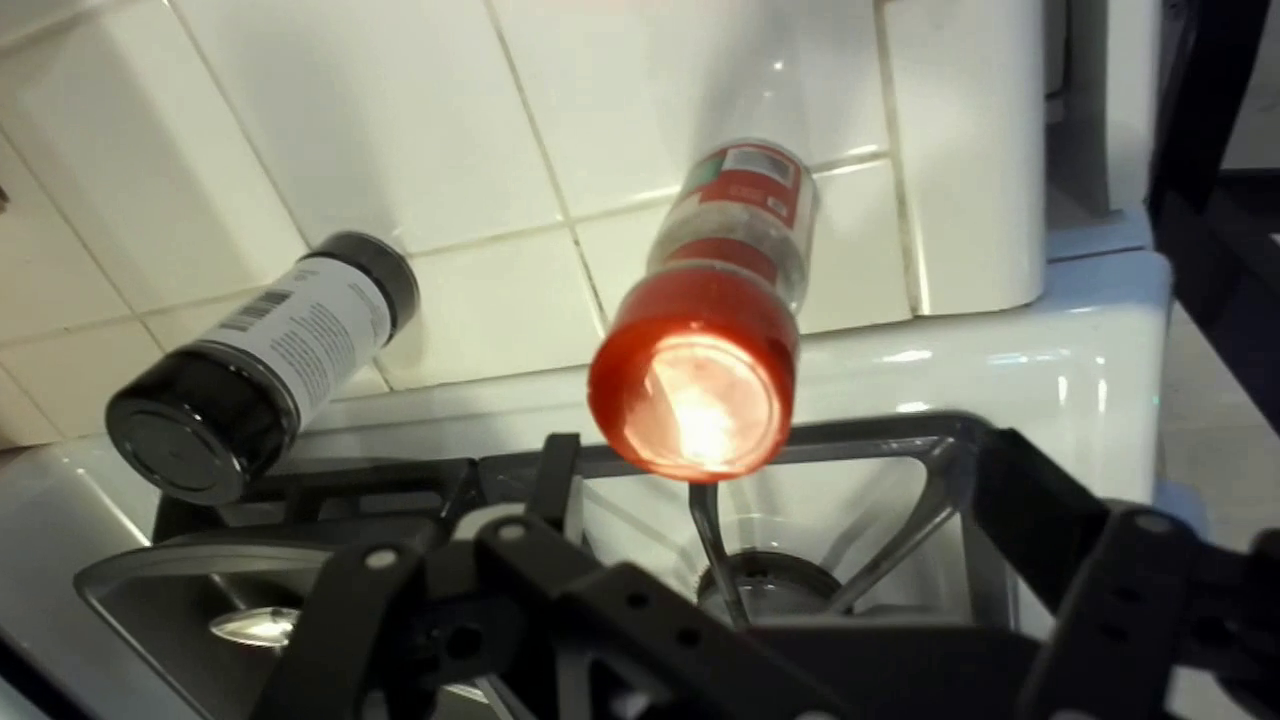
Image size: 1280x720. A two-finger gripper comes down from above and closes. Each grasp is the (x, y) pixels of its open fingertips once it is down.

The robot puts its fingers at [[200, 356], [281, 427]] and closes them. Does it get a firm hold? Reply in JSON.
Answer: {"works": false, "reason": "too_narrow"}

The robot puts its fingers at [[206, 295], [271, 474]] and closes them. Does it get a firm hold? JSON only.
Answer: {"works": true}

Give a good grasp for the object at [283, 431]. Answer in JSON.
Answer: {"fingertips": [[152, 317], [323, 462]]}

